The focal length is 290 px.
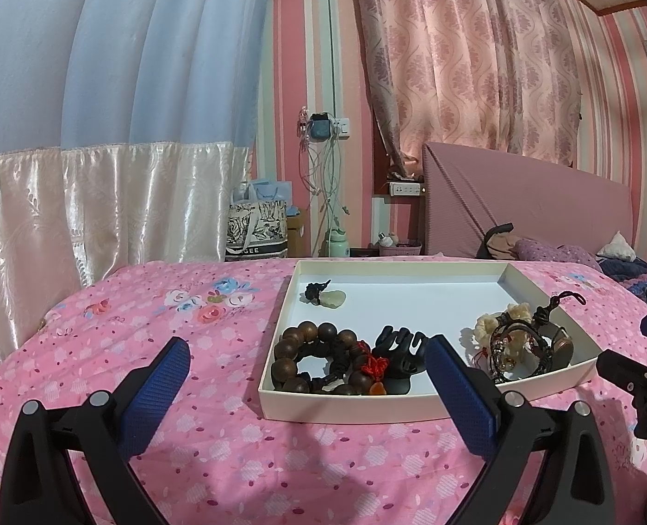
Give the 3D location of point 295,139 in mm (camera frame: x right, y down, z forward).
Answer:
(-119, -537, 1170)

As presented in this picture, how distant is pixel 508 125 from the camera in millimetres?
1097

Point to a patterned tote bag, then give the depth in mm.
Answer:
(258, 235), 865 mm

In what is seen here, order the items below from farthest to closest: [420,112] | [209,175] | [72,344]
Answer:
[420,112] > [209,175] > [72,344]

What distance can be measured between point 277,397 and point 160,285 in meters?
0.29

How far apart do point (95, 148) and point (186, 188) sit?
1.027ft

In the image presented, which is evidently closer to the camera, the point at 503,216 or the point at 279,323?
the point at 279,323

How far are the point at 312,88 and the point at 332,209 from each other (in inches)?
21.86

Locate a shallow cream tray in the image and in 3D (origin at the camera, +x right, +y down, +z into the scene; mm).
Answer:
(334,407), at (8, 95, 170)

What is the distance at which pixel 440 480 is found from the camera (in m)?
0.13

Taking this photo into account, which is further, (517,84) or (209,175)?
(517,84)

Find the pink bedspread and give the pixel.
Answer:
(167, 330)

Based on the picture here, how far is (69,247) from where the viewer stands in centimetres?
30.3

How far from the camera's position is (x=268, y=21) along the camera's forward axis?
94.5 cm

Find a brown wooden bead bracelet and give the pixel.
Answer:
(301, 363)

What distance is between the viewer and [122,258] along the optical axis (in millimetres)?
442

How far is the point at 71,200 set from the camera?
29.8 cm

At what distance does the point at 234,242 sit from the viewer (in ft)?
2.72

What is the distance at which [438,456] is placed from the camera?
14.4cm

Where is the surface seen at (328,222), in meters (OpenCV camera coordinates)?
(0.025, -0.179, 1.290)

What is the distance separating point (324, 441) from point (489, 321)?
0.641 feet
